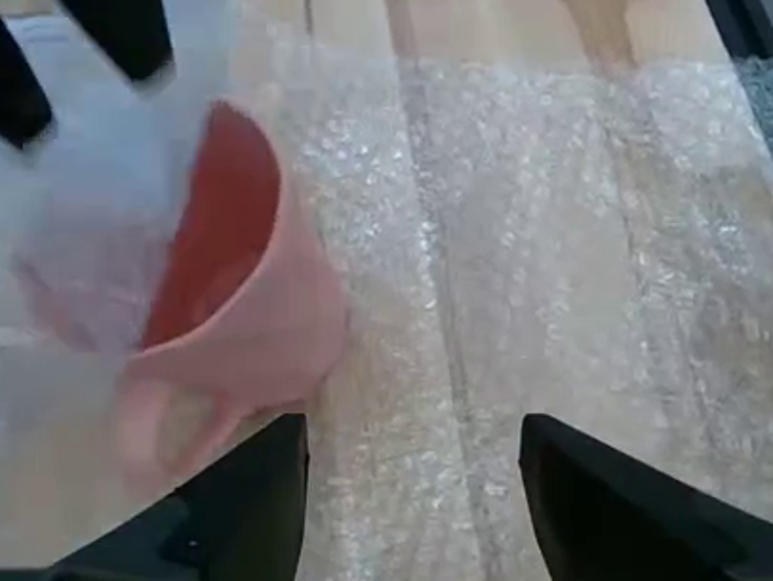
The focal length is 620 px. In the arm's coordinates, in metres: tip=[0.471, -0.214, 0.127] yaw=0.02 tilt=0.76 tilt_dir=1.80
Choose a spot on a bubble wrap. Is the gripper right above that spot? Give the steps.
Bubble wrap: at (568, 240)
Spot straight below the gripper: (463, 518)
Error right in the picture ≈ 0.050 m
Error up in the picture ≈ 0.108 m
Picture right, in the arm's axes = (cos(yaw), sin(yaw)) = (cos(0.02), sin(0.02)) = (1.000, 0.020)
Picture up, in the arm's axes = (-sin(yaw), cos(yaw)) = (-0.020, 1.000)
Move = error right × picture right + error up × picture up = 0.050 × (1.000, 0.020) + 0.108 × (-0.020, 1.000) = (0.048, 0.109) m
Goal = tip + move = (0.471, -0.214) + (0.048, 0.109) = (0.519, -0.105) m
Length of the move = √(0.048² + 0.109²) = 0.119 m
Lined up (within 0.02 m)? 0.119 ≥ 0.02, so no
